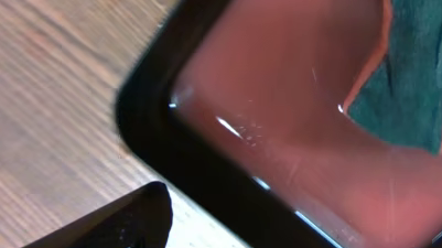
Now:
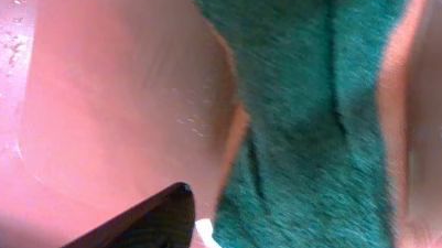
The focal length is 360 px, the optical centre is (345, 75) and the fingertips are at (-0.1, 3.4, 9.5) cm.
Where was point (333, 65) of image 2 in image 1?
out of view
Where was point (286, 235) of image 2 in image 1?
[399, 105]
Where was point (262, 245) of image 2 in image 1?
[382, 113]
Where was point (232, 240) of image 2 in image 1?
[359, 110]
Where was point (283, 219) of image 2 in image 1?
[401, 96]
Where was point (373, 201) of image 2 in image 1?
[440, 103]
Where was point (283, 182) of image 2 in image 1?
[409, 71]
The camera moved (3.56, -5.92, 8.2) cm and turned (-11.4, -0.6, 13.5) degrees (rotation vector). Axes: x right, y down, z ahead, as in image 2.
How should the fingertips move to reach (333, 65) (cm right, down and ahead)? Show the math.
Match in image 1: out of view, so can't triangulate
Depth by eye ≈ 7.0 cm
Right of the camera = (x - centre x) * depth / focal length = (333 - 345) * 7.0 / 360 = -0.2 cm
Down from the camera = (y - centre y) * depth / focal length = (65 - 75) * 7.0 / 360 = -0.2 cm
Offset = (right, down, depth) - fingertips = (-0.2, -0.2, 7.0) - (-0.1, 3.4, 9.5) = (-0.1, -3.6, -2.5) cm
Would the fingertips close on that exact spot? no
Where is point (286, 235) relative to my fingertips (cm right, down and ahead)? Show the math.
Match in image 1: (399, 105)
Lens distortion: small
Without the rotation = (399, 105) rotated by (11.4, 0.6, -13.5) degrees = (400, 20)
Parallax in y = 20 - 235 = -215 px
Pixels from centre = 20 - 75 = -55 px
Depth = (focal length * move down - pixels from centre * move ahead) / parallax = (360 * (-5.92) - (-55) * 8.2) / (-215) = (-2131.2 - (-451)) / (-215) = -1680.2 / (-215) = 7.8 cm
Right of the camera = (x - centre x) * depth / focal length = (286 - 345) * 7.8 / 360 = -1.3 cm
Down from the camera = (y - centre y) * depth / focal length = (235 - 75) * 7.8 / 360 = 3.5 cm
Offset = (right, down, depth) - fingertips = (-1.3, 3.5, 7.8) - (-0.1, 3.4, 9.5) = (-1.2, 0.1, -1.7) cm
Would the fingertips close on that exact spot? yes
